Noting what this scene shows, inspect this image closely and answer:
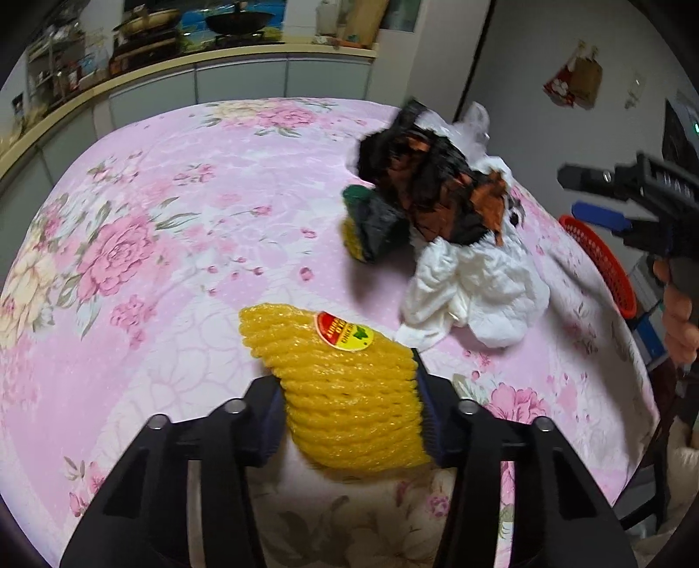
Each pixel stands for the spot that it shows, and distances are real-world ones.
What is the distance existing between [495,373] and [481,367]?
0.41 inches

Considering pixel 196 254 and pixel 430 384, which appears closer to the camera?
pixel 430 384

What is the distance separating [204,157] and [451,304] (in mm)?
258

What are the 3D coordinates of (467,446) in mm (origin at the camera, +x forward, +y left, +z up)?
(62, -34, -44)

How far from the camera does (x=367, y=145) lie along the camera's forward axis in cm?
10.8

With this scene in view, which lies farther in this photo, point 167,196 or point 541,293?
point 167,196

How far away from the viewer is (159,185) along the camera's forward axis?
184mm

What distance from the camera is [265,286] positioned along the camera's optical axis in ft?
0.477

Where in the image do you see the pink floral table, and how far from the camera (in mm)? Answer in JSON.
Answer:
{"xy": [184, 245], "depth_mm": 153}

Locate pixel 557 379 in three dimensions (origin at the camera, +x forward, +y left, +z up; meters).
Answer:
(0.133, -0.142, -0.061)

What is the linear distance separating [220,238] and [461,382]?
169mm

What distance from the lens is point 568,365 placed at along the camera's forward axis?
0.141 meters

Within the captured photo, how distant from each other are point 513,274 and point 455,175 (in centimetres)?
5.8

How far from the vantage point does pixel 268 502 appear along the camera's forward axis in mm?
80

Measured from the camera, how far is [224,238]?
16.1cm

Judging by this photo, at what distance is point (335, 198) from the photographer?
20.4 centimetres

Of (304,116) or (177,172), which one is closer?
(177,172)

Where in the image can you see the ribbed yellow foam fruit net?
(345, 389)

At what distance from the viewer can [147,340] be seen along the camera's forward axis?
0.365 feet
